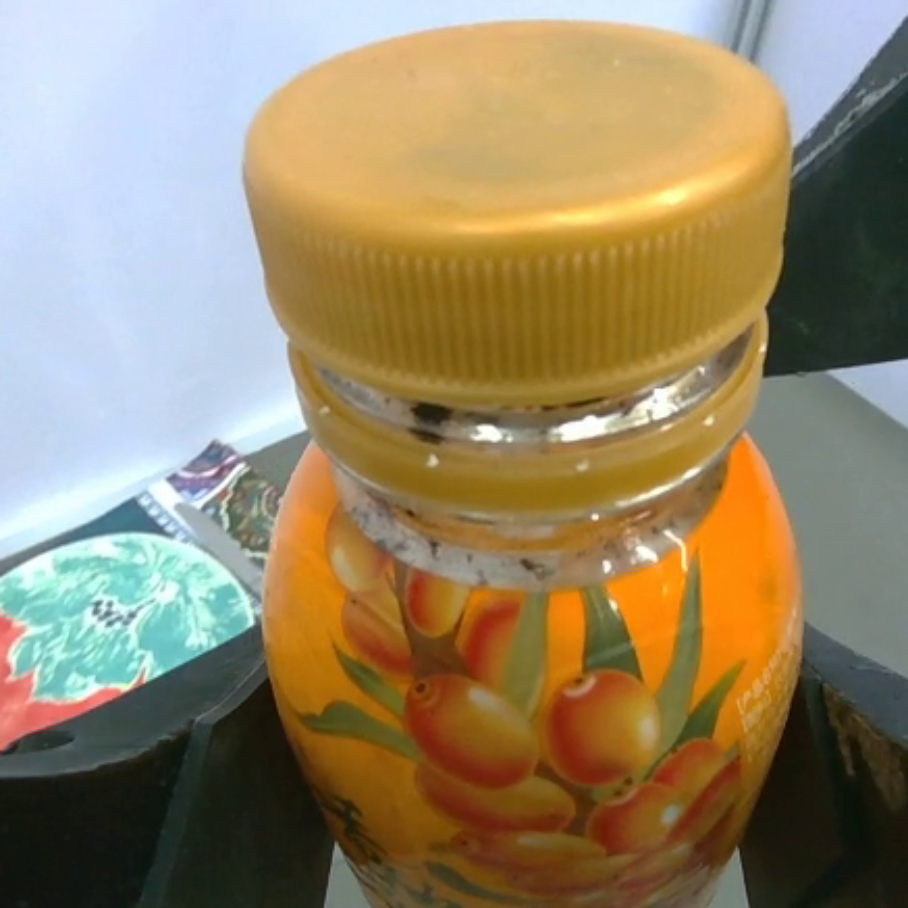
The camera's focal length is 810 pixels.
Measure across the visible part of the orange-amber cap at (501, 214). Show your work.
Physical size ≈ 3.5 cm
Edge pixels: (257, 231), (786, 195)
Size in pixels = √((786 − 257)² + (231 − 195)²) = 530 px
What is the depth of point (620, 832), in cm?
7.6
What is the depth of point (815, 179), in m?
0.112
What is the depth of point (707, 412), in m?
0.061
